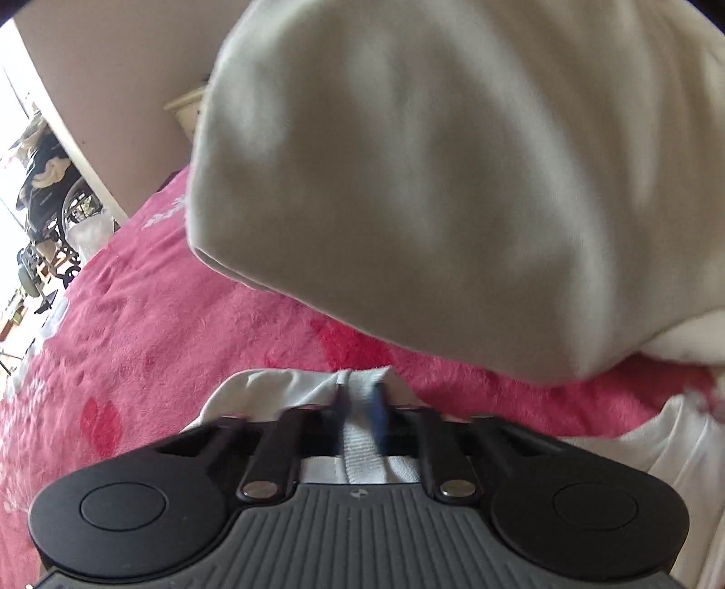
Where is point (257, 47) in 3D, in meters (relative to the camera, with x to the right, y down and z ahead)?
(-0.037, -0.097, 0.093)

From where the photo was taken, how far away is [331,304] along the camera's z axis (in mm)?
129

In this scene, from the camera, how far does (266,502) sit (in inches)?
2.08

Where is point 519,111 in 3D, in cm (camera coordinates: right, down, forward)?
(4.9, -6.0, 8.0)

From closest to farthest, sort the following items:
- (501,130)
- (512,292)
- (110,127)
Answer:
(501,130) < (512,292) < (110,127)

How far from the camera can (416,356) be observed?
0.483ft

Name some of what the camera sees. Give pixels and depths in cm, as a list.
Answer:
- white sweatshirt (254, 394): 12.9 cm
- cream garment (453, 181): 9.9 cm

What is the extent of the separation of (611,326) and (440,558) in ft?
0.331

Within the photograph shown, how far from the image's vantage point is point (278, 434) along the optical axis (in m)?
0.075

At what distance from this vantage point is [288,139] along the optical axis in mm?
104

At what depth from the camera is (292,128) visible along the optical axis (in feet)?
0.334

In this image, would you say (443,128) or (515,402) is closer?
(443,128)

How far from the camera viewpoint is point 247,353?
17.1 cm

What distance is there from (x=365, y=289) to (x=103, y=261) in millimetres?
341

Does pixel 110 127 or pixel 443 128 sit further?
pixel 110 127

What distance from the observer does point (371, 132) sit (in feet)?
0.321

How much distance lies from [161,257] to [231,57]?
20.8 cm

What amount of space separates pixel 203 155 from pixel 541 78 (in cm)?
12.4
